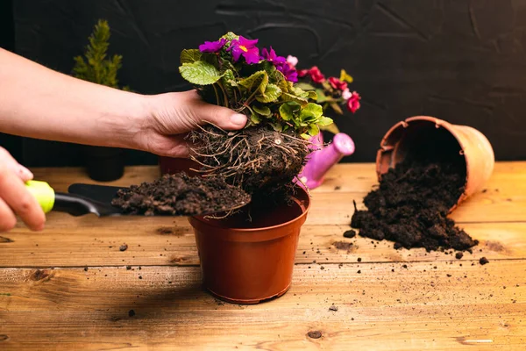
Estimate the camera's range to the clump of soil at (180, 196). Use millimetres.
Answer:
Approx. 720 millimetres.
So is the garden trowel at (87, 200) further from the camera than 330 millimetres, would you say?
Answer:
Yes.
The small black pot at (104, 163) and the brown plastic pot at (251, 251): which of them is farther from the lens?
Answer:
The small black pot.
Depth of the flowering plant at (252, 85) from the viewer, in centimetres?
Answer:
Approx. 76.5 centimetres.
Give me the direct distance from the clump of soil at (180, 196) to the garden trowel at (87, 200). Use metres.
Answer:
Approx. 0.084 metres.
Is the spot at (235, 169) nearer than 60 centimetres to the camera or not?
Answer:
No.
